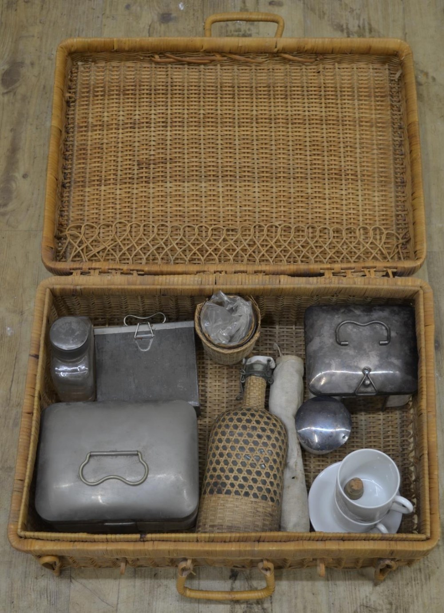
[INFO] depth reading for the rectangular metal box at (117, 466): 4 ft
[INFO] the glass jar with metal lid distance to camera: 4 ft
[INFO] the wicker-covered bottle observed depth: 4 ft
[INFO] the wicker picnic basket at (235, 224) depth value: 5 ft
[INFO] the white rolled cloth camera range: 4 ft
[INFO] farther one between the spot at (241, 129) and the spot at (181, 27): the spot at (181, 27)
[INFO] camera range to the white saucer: 4 ft
